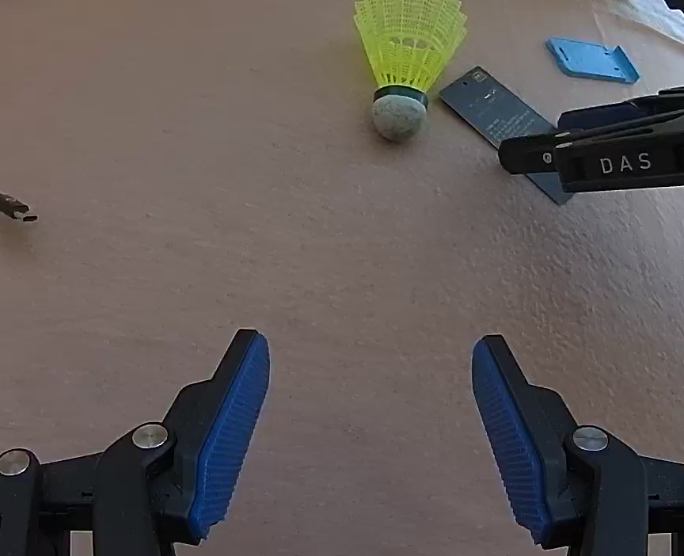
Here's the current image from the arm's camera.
- Give me the depth of the surface at (640, 19). (in inches)
- The z-distance from the camera to the surface at (640, 19) is 14.5 inches.
- Is it more than 5 inches from the camera to the surface at (585, 289)? True or false?
- true
- Which has more distance from the camera: the surface at (392, 542) or the surface at (200, 397)?
- Between the surface at (200, 397) and the surface at (392, 542), the more distant from the lens is the surface at (392, 542).
- Work out how far the surface at (463, 455) is from the camera's viewpoint. (in inches)
- The estimated depth of the surface at (463, 455) from the camera is 7.2 inches.
- What distance separates the surface at (178, 325) from the camera, in inches?
- The camera depth at the surface at (178, 325) is 7.2 inches.
- More than 4 inches between the camera and the surface at (67, 352)? True or false?
- true
